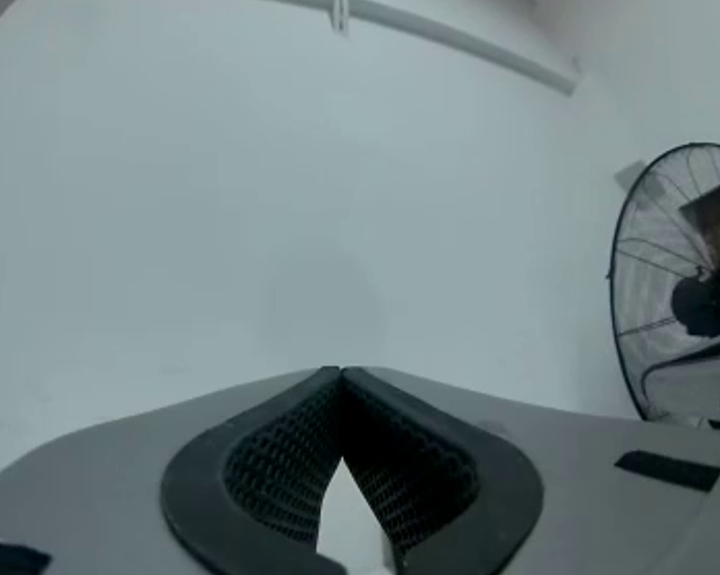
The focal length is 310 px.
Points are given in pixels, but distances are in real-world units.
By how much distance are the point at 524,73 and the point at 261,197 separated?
1.265 meters

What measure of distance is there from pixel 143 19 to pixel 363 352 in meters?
0.913

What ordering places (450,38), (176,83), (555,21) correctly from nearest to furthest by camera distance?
(176,83) < (450,38) < (555,21)

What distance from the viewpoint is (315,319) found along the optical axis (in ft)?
1.660

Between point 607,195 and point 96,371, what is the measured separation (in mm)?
1554

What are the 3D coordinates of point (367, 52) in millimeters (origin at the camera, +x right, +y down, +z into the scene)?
(32, -652, 719)

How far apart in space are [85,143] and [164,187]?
7.33 inches

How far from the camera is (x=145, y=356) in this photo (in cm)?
39.6

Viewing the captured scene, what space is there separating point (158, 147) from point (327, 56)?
1.627 ft

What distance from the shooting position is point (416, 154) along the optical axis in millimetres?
679

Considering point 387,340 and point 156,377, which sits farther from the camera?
point 387,340

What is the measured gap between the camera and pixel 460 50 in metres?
0.910

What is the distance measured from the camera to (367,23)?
0.757 meters

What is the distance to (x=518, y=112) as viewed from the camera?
920mm

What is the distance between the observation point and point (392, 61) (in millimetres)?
747

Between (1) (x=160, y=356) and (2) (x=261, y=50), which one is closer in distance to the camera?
(1) (x=160, y=356)

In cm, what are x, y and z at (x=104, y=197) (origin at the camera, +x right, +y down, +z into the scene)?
(-41.9, -12.9, 40.3)

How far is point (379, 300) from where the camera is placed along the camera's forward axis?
21.90 inches

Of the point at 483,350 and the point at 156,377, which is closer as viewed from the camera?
the point at 156,377

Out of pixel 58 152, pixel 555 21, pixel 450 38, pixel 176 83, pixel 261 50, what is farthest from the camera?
pixel 555 21

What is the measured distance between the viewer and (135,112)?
444 millimetres

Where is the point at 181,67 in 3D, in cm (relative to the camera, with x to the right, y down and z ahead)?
(-38.6, -46.0, 49.7)

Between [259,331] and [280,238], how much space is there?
15.8cm
